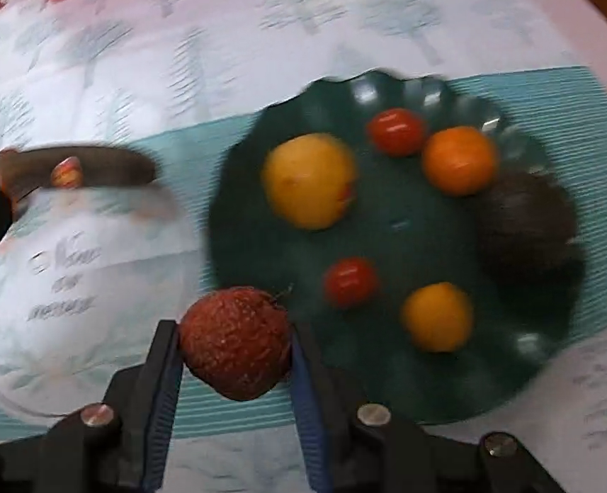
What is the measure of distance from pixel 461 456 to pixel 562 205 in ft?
0.622

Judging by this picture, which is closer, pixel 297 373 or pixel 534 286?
pixel 297 373

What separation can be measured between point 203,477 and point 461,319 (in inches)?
6.31

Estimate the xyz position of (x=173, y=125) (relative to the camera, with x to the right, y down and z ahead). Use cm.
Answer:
(-10.2, -9.7, 32.5)

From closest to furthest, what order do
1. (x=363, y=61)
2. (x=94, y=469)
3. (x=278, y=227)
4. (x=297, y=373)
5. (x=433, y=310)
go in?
(x=94, y=469) → (x=297, y=373) → (x=433, y=310) → (x=278, y=227) → (x=363, y=61)

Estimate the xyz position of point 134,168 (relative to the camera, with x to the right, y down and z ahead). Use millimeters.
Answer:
(-114, -53, 274)

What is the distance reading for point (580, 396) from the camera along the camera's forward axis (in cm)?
21.5

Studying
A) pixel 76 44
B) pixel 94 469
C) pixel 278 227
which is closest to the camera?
pixel 94 469

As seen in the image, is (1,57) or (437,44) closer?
(437,44)

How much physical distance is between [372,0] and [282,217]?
0.278 metres

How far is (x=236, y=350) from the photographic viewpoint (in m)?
0.104

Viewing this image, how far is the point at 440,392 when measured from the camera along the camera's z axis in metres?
0.208

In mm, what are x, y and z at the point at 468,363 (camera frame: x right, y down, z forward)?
(92, 64, 220)

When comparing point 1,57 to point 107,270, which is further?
point 1,57

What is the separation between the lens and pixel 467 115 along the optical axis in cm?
28.9

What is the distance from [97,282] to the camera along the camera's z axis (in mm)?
265

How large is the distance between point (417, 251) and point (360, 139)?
3.61 inches

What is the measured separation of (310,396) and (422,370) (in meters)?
0.145

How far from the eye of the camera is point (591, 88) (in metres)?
0.326

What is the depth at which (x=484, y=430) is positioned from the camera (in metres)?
0.213

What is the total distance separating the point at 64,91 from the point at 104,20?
12.7 cm

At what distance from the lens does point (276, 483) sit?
207 mm

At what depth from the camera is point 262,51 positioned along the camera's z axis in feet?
1.184
